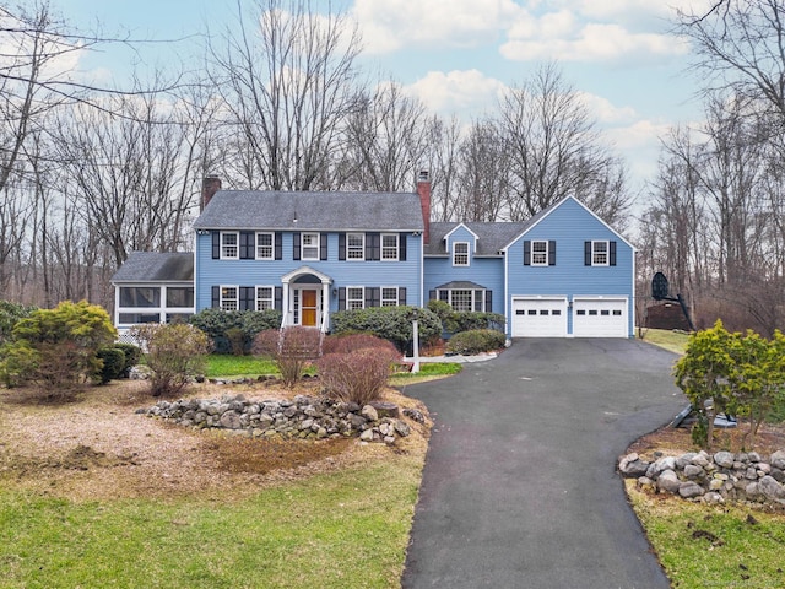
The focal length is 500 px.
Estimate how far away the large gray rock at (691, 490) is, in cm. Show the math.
Endpoints: (678, 490), (704, 490)
True span ≈ 32.2 cm
Apparent span = 704 − 678 = 26 px
Distance = focal length × true span ÷ apparent span = 500 × 32.2 ÷ 26 = 619.2 cm
